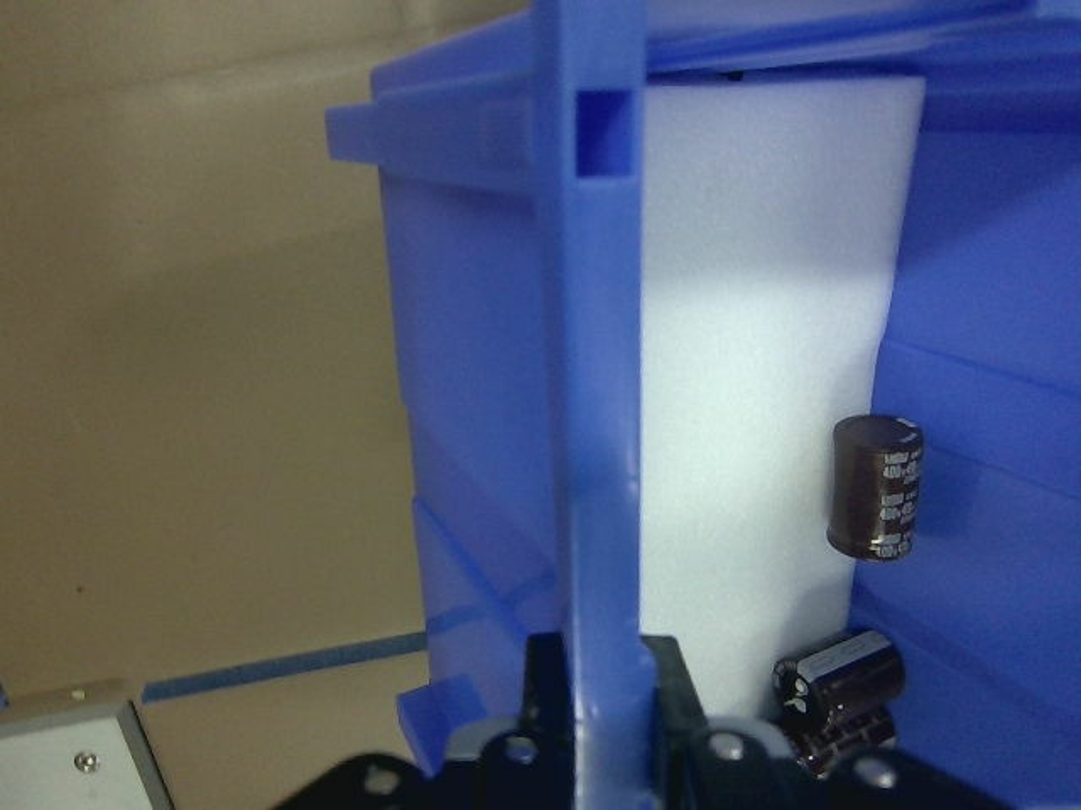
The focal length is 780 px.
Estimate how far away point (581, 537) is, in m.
0.111
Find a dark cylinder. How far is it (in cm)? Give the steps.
Position in the image: (877, 486)
Edge pixels: (870, 561), (879, 416)
Apparent span = √((879 − 870)² + (561 − 416)²) = 145 px
Real span ≈ 4.8 cm
Depth = focal length × real span ÷ apparent span = 780 × 4.8 ÷ 145 = 25.8 cm
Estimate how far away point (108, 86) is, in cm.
28.6
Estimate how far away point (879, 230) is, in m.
0.244
